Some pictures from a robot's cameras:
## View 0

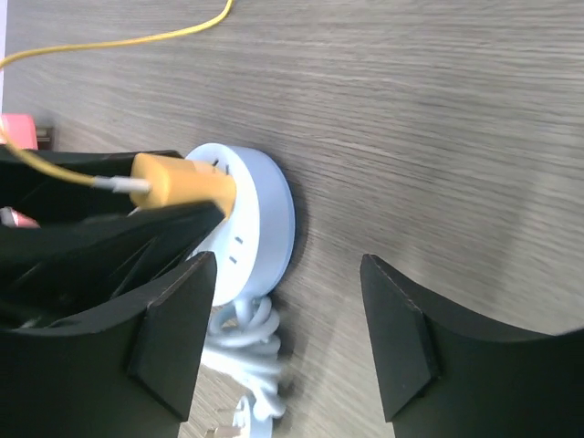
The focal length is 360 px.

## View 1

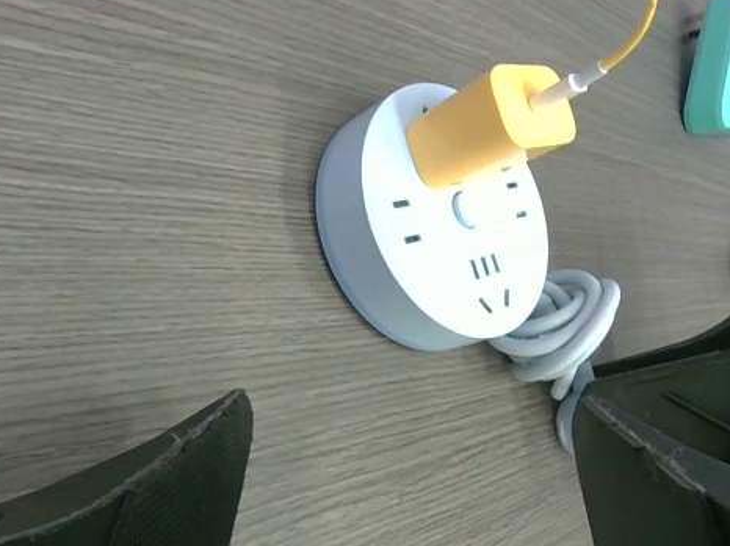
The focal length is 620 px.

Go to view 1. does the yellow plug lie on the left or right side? right
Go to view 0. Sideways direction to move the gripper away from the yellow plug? right
